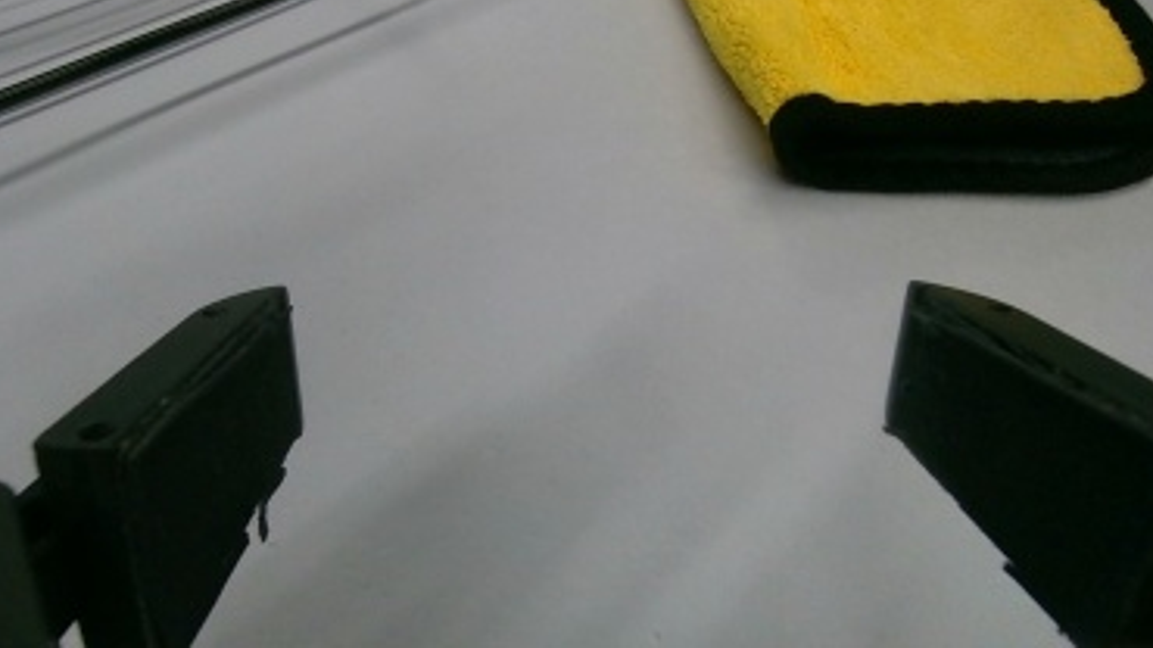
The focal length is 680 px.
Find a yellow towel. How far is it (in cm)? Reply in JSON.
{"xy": [942, 60], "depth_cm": 20.2}
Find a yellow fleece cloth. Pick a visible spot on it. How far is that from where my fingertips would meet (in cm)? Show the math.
Where the fingertips would meet: pixel (581, 319), depth ≈ 11.4 cm
Yellow fleece cloth: pixel (874, 1), depth ≈ 21.8 cm
Ahead = object depth − fingertip depth = 21.8 − 11.4 = 10.4 cm
Right of the fingertips ≈ 10.4 cm
Down from the fingertips ≈ -9.6 cm
Straight-line distance = √(ahead² + right² + down²) = √(10.4² + 10.4² + (-9.6)²) = 17.6 cm
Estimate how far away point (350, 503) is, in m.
0.13
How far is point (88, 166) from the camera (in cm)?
17.3
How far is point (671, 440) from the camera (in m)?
0.14
